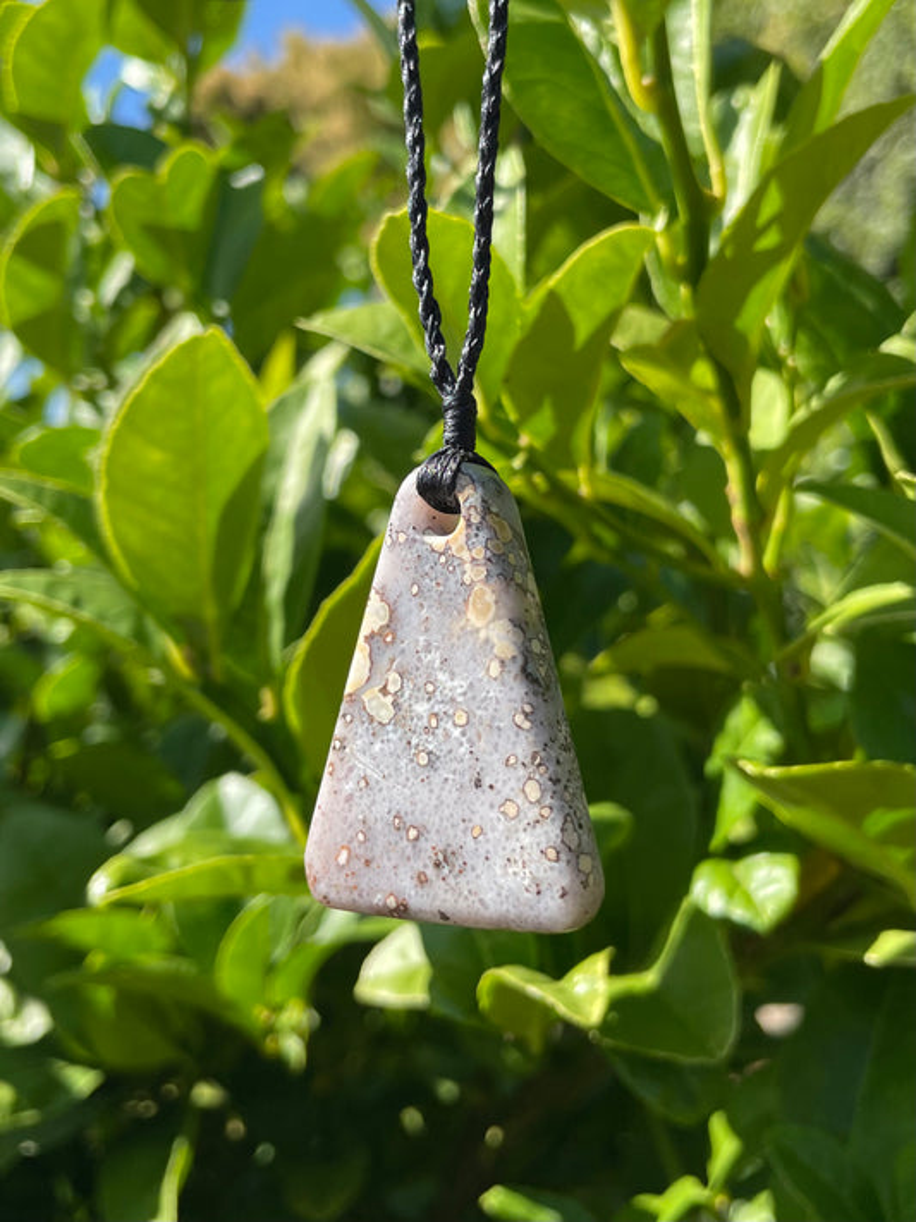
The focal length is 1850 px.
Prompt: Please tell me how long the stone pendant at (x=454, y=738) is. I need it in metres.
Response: 0.043 m

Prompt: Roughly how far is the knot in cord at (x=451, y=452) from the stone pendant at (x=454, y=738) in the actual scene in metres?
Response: 0.028 m

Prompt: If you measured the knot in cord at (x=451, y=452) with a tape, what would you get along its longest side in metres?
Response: 0.012 m

